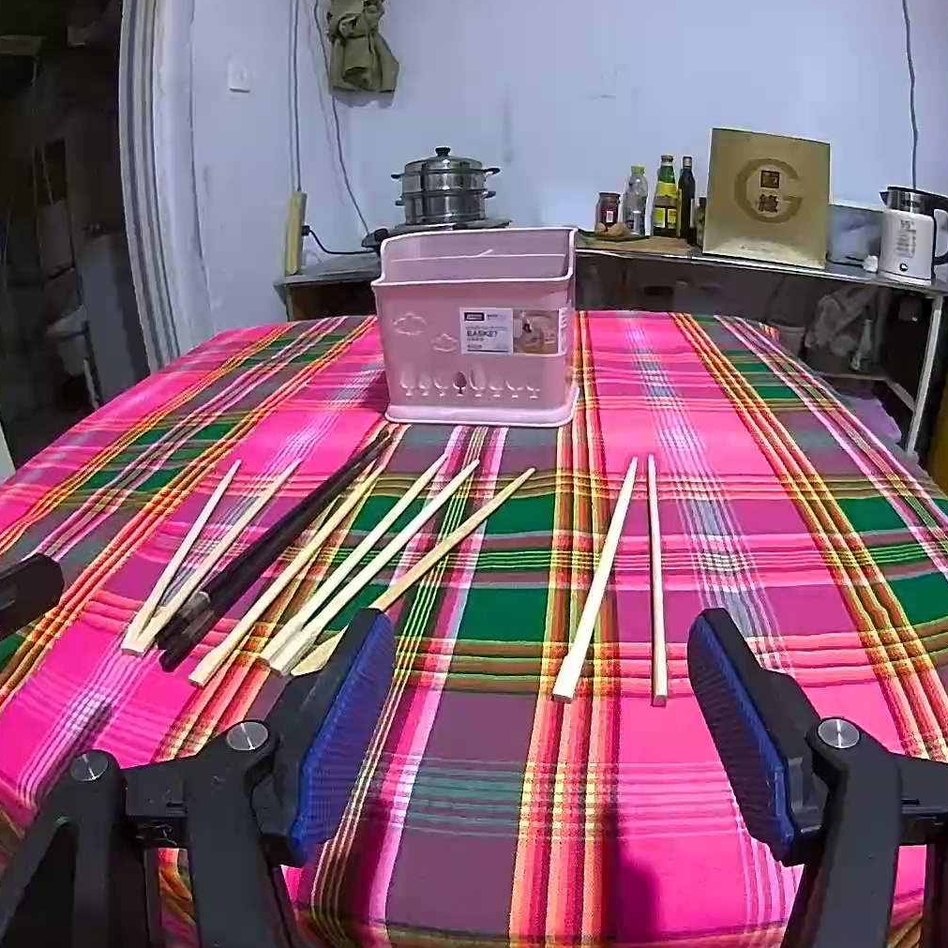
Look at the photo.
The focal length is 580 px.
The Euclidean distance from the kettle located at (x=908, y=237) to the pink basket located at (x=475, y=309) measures 48.7 inches.
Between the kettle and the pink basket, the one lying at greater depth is the kettle.
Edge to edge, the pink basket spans 5.7 inches.
